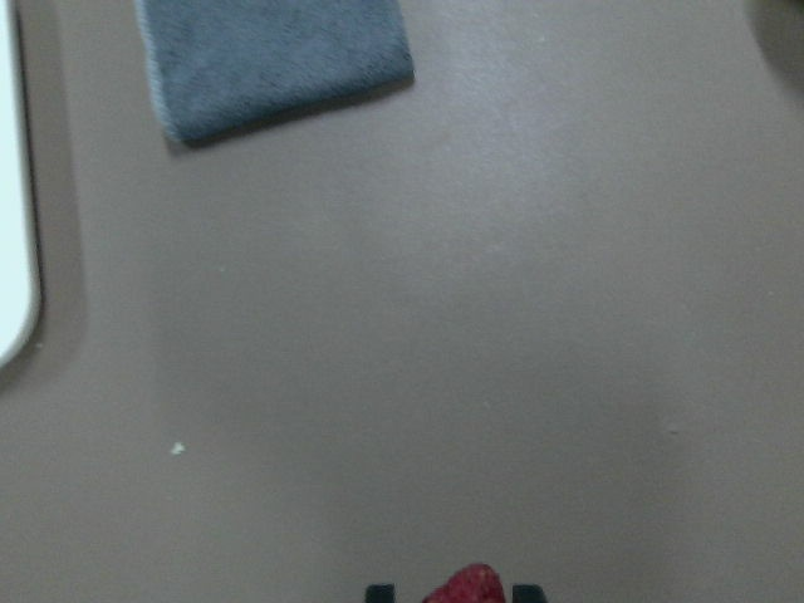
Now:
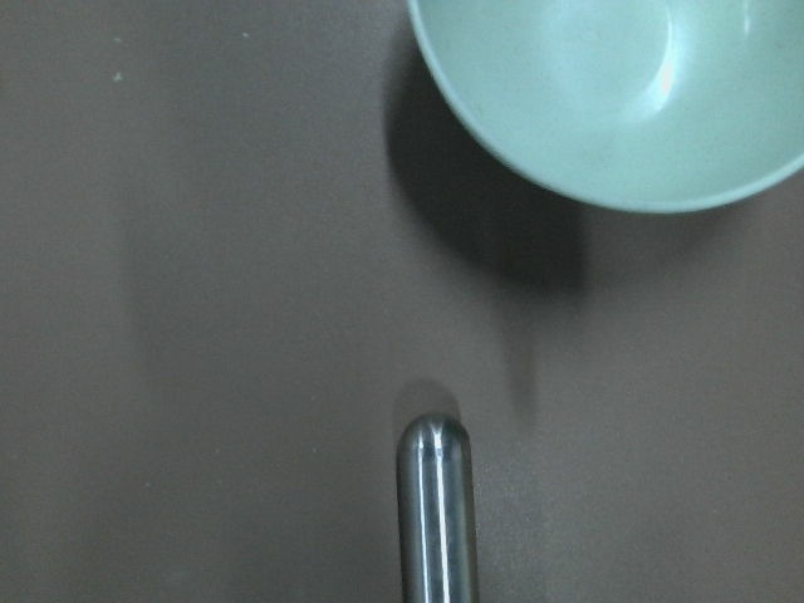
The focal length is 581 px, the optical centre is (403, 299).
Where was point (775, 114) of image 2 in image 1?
out of view
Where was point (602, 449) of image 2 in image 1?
out of view
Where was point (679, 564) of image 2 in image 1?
out of view
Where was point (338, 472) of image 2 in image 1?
out of view
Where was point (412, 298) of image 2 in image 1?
out of view
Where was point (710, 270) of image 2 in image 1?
out of view
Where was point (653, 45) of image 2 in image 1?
out of view
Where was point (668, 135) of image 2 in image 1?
out of view
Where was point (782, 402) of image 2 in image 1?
out of view
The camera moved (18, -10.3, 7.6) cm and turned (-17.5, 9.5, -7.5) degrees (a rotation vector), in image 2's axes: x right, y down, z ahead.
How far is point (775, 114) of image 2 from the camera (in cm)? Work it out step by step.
Match in image 1: out of view, so can't triangulate
Estimated depth: about 16.6 cm
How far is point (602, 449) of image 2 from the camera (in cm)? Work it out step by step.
Match in image 1: out of view, so can't triangulate
Estimated depth: about 20.2 cm
